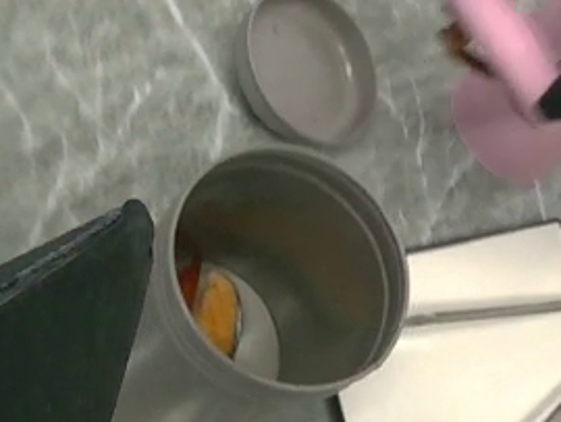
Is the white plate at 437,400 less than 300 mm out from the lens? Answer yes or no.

No.

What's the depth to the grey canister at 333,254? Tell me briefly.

I'd estimate 397 mm.

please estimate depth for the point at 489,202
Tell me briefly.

About 593 mm from the camera.

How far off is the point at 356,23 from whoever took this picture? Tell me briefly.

The depth is 569 mm.

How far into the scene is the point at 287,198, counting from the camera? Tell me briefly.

Close to 388 mm.

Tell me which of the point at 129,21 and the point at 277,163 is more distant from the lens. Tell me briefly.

The point at 129,21 is the farther one.

